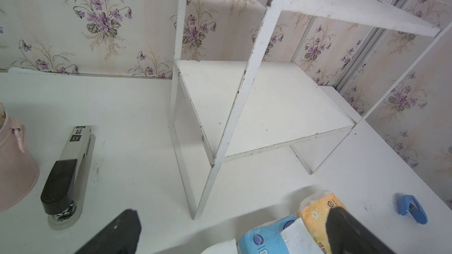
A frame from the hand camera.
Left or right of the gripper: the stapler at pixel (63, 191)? left
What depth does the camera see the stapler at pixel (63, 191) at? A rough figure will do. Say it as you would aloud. twenty-five centimetres
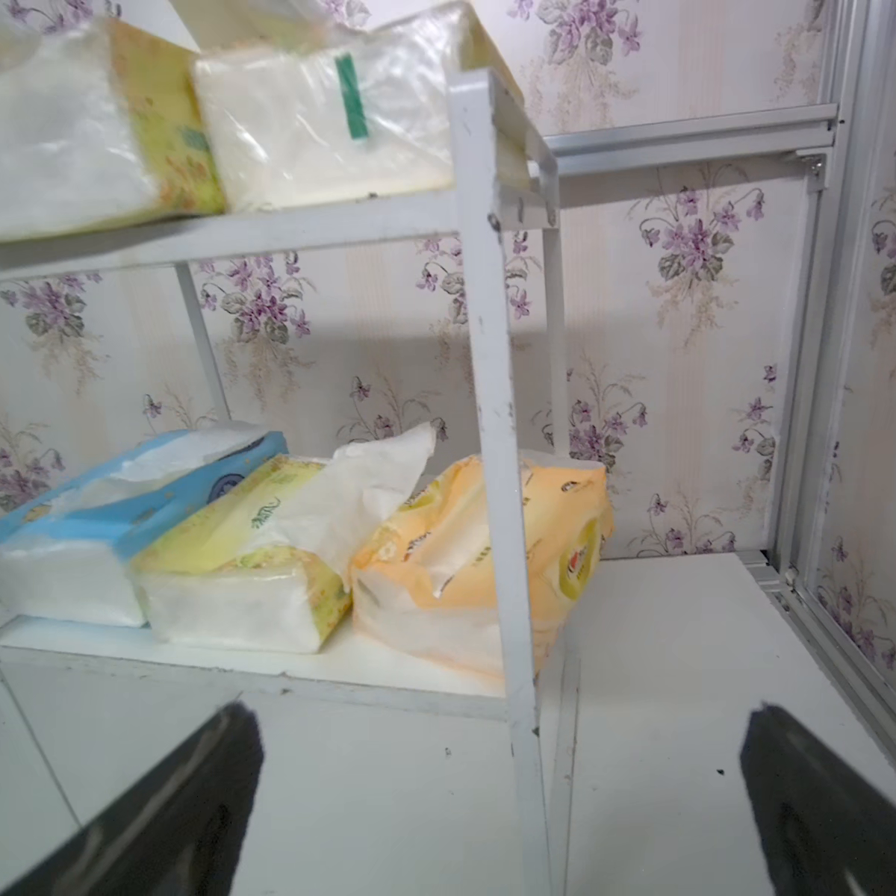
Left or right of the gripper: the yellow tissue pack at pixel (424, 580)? left
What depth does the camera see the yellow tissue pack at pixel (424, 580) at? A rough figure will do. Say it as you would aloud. twenty-two centimetres
